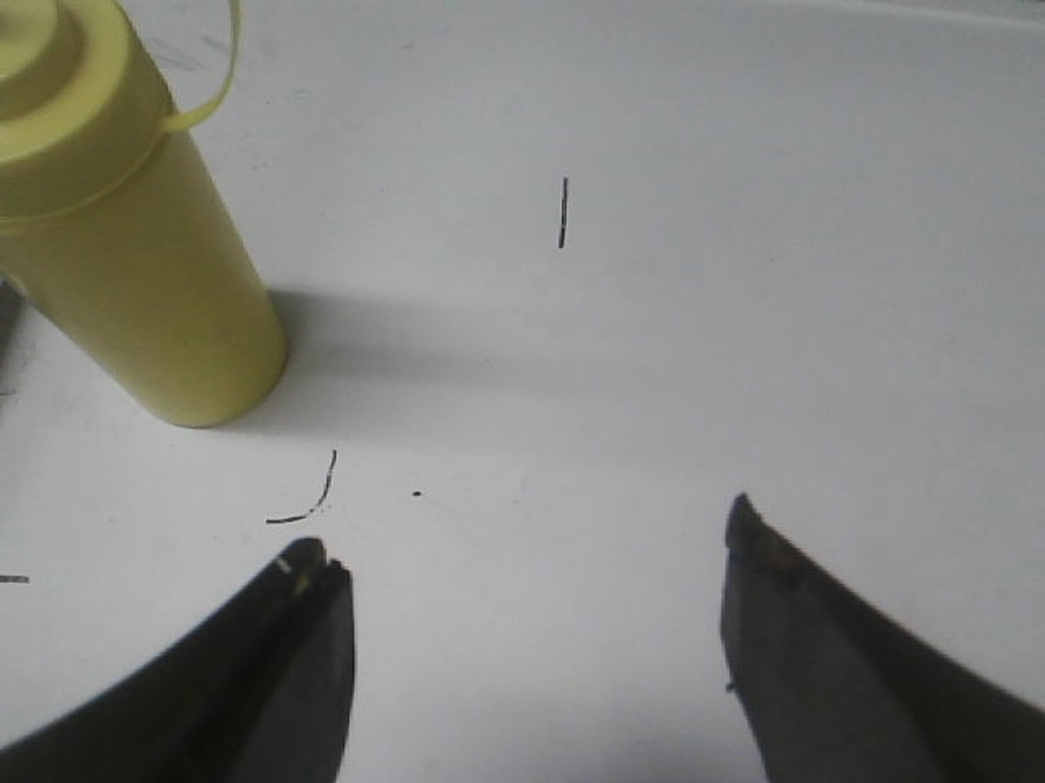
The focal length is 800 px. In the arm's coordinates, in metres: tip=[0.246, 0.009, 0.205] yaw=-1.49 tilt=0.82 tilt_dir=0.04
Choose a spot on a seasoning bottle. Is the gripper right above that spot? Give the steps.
Seasoning bottle: pixel (131, 245)
Spot straight below the gripper: (519, 698)
Offset right in the image ~ -0.099 m
Offset up in the image ~ 0.101 m
Image right, in the arm's axes = (cos(yaw), sin(yaw)) = (cos(-1.49), sin(-1.49)) = (0.081, -0.997)
Image up, in the arm's axes = (-sin(yaw), cos(yaw)) = (0.997, 0.081)
Move = offset right * image right + offset up * image up = -0.099 * (0.081, -0.997) + 0.101 * (0.997, 0.081) = (0.093, 0.107) m
New position = tip + move = (0.246, 0.009) + (0.093, 0.107) = (0.339, 0.116) m
Distance to move = sqrt(0.093**2 + 0.107**2) = 0.142 m
Lined up (within 0.02 m)? 0.142 >= 0.02, so no
